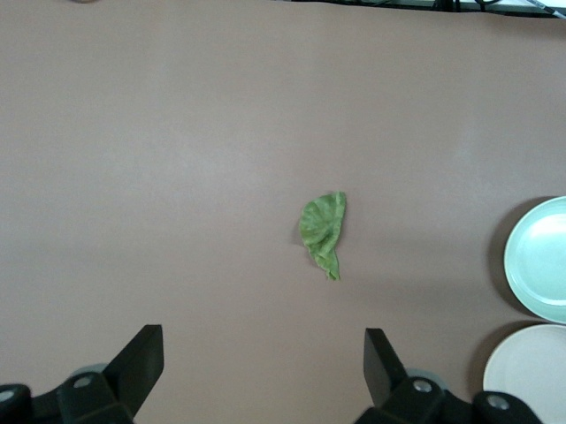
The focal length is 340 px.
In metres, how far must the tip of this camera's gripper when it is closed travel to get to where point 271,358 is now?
0.459

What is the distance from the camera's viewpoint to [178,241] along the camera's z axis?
0.590m

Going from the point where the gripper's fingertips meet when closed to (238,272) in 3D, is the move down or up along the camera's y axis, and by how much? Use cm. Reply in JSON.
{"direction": "down", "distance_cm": 3.4}

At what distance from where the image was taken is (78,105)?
0.593 meters

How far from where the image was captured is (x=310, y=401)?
0.584 meters

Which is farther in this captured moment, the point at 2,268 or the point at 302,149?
the point at 2,268

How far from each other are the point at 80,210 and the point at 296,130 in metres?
0.405

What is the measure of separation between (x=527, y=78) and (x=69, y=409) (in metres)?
0.686

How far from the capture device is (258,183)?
0.577 metres

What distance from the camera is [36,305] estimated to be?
61.2 cm

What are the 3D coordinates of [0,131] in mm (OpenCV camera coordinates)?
(-508, -151, 605)

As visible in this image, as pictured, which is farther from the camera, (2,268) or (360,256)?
(2,268)

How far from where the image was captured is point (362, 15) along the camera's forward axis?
554 millimetres

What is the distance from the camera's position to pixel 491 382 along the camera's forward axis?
1.791 feet

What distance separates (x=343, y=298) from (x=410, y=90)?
0.358 m

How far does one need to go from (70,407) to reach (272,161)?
0.499 meters

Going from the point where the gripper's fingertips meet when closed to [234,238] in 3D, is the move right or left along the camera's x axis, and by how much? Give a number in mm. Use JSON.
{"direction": "left", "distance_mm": 76}

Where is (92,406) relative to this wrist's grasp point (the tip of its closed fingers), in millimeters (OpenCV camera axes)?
(-46, -7, -66)

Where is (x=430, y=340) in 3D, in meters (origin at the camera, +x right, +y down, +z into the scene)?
(0.240, 0.207, 0.566)

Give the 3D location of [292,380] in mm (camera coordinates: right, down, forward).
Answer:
(11, 282, 585)

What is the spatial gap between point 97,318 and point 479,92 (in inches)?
29.64

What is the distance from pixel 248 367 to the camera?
0.589 meters

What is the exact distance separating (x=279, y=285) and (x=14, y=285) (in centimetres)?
48.0

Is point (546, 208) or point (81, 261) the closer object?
point (546, 208)

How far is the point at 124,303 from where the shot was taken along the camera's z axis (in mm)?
601
